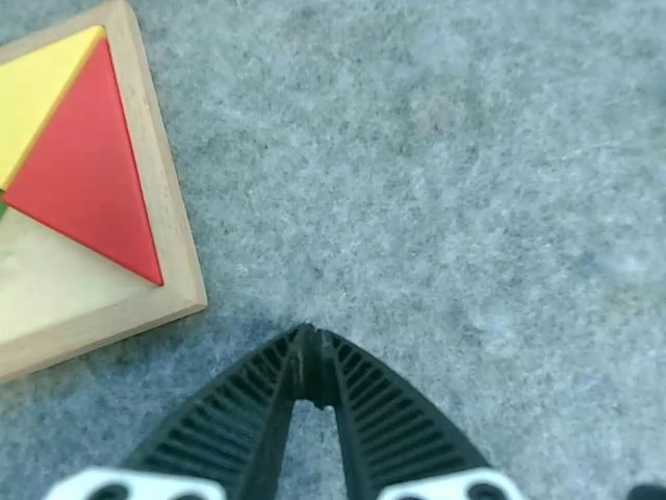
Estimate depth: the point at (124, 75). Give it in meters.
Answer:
0.163 m
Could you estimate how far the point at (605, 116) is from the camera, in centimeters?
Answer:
14.4 cm
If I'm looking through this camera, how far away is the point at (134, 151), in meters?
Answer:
0.156 m
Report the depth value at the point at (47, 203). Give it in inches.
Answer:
6.1 in
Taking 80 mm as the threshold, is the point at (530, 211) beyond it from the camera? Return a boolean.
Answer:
True
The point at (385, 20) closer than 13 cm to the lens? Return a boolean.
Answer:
False
